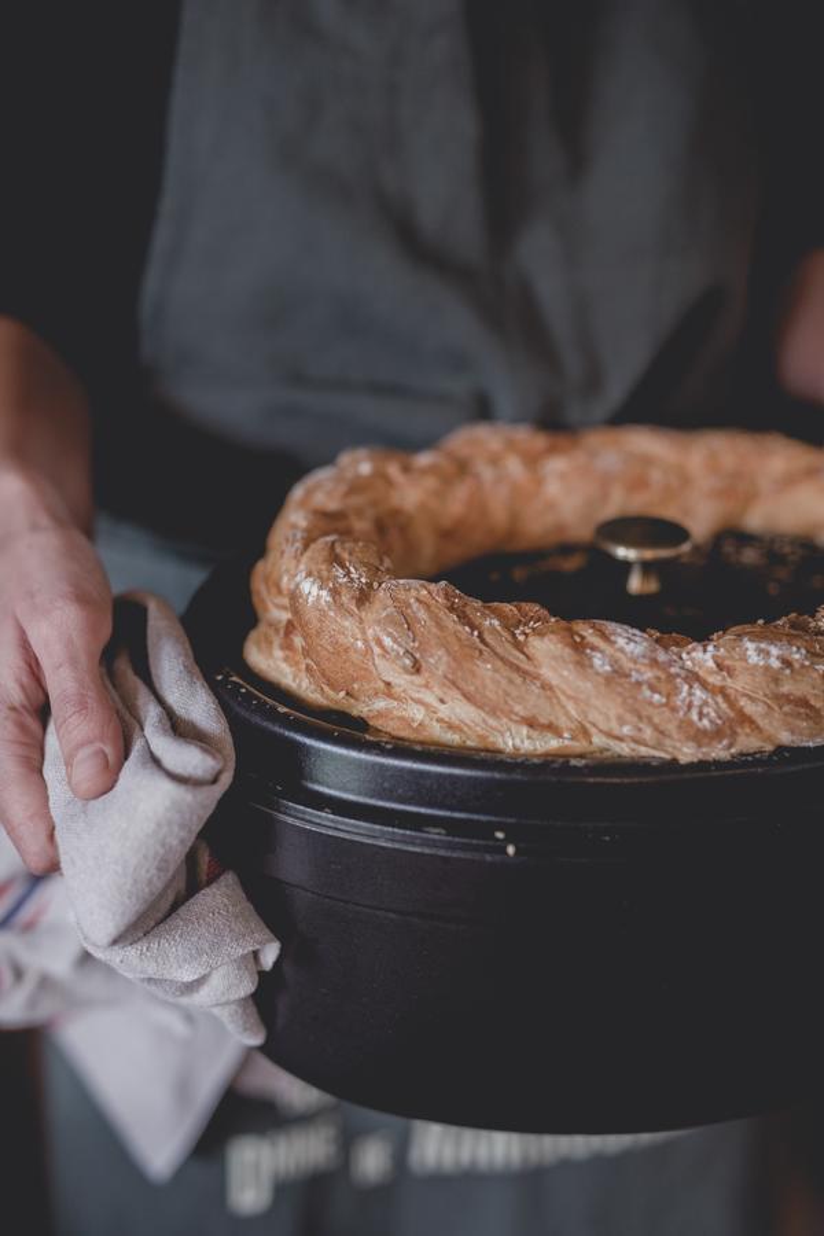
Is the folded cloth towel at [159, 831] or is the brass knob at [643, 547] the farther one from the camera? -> The brass knob
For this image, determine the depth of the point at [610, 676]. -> Roughly 0.535 m
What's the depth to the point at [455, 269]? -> Roughly 0.801 m
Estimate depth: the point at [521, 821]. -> Roughly 0.517 m
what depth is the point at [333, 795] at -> Roughly 0.539 m
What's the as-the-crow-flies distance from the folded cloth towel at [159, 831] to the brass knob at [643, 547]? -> Roughly 0.224 m
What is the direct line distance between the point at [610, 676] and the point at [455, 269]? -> Roughly 0.328 m
